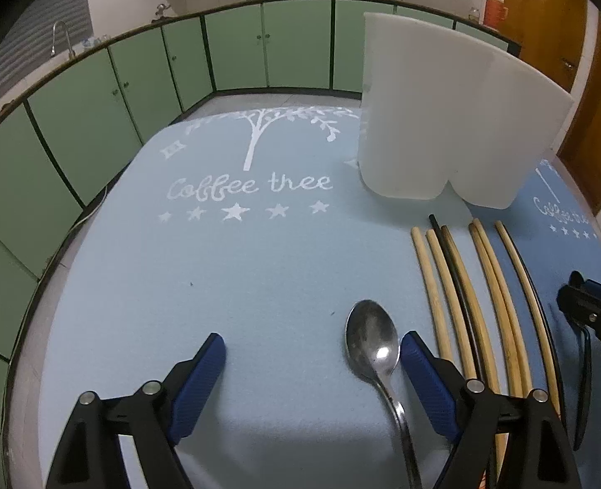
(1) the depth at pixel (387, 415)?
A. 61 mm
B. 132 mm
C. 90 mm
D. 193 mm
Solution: C.
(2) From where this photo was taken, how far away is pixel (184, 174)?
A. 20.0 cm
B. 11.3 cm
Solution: A.
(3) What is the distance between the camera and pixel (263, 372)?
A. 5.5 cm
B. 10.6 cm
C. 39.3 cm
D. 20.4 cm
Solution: B.
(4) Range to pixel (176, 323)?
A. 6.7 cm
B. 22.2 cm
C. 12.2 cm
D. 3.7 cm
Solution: C.
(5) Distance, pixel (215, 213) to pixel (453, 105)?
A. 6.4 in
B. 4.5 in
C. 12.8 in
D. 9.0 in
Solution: A.
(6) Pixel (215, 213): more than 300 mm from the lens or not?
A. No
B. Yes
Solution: A.
